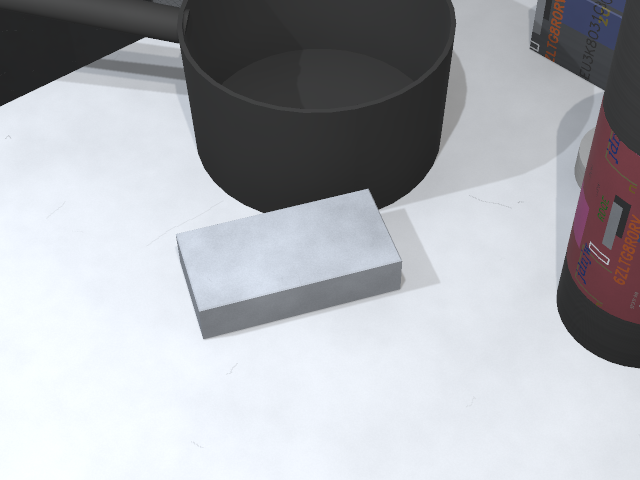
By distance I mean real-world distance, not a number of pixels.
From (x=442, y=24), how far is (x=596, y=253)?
201 mm

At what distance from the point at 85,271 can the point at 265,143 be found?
0.135 metres

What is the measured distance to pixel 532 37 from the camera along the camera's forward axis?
0.812 m

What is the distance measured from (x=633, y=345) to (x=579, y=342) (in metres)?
0.035

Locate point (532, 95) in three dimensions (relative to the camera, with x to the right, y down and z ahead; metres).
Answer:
(0.147, -0.100, 0.790)

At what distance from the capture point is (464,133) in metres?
0.766

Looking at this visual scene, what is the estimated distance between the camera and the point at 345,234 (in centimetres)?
67.2

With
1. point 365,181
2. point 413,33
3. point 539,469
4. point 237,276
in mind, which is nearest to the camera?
point 539,469

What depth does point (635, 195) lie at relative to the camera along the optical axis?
0.551 metres

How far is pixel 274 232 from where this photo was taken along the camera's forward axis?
0.674m

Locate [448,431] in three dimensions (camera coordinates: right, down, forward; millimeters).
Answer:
(69, 103, 617)

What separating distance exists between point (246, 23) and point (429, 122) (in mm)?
163

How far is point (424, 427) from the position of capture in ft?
2.030

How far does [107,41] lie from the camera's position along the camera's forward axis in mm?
1608

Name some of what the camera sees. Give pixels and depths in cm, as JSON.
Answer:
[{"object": "box", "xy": [288, 262], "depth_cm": 65.9}]

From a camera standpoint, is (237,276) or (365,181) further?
(365,181)

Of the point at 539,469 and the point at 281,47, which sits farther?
the point at 281,47

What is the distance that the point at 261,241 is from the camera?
669 mm
